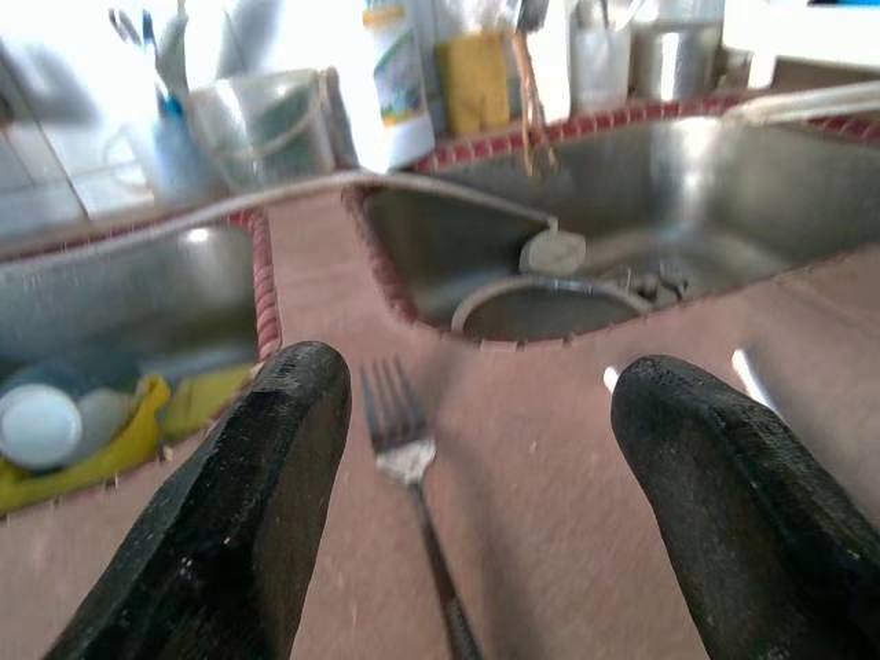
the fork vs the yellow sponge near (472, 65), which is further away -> yellow sponge
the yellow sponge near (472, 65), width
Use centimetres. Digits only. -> 6.5
